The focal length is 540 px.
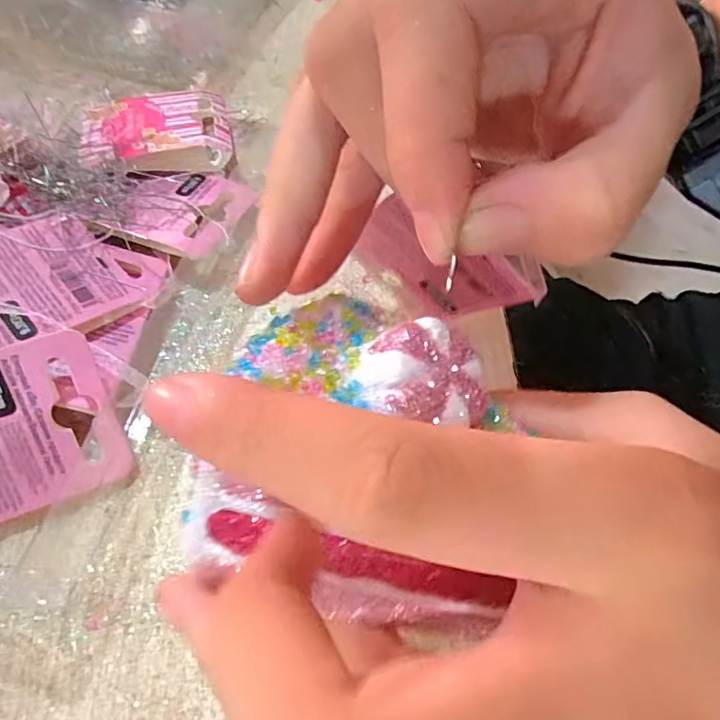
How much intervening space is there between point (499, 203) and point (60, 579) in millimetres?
146

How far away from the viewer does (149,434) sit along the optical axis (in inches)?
6.60

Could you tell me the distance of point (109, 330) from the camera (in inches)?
6.67

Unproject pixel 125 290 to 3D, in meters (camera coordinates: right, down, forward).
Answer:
(-0.075, -0.022, 0.174)

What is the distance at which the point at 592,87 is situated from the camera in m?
0.118

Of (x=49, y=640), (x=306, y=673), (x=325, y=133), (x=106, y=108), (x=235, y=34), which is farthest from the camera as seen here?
(x=235, y=34)

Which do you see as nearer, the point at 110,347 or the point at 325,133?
the point at 325,133

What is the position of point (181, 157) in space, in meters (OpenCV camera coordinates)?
(-0.068, -0.078, 0.208)

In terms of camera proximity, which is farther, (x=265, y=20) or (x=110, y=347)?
(x=265, y=20)

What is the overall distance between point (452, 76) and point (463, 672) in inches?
3.58

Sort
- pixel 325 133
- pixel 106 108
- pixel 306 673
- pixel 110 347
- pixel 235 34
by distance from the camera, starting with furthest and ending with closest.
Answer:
pixel 235 34
pixel 106 108
pixel 110 347
pixel 325 133
pixel 306 673

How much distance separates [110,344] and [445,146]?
0.396ft

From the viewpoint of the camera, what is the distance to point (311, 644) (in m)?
0.072

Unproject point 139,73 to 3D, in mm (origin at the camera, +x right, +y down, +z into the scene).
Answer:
(-102, -133, 253)

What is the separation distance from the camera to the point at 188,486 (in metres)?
0.161

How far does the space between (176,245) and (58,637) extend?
122mm

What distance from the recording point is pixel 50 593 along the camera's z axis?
0.145 meters

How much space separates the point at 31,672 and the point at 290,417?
115mm

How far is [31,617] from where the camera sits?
14.2cm

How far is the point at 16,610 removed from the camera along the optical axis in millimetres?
143

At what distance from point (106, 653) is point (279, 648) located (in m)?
0.095

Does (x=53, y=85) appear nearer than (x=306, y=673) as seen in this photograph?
No

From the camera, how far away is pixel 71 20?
0.252m
